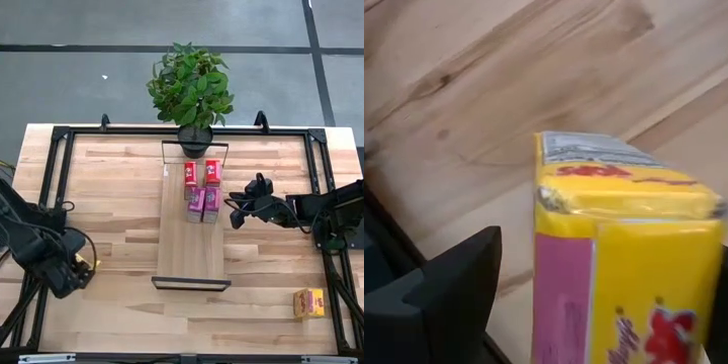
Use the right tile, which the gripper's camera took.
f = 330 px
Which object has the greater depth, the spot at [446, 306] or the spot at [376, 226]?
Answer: The spot at [376, 226]
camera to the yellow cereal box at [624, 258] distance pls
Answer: 6.5 centimetres
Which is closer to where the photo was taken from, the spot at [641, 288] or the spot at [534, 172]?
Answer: The spot at [641, 288]
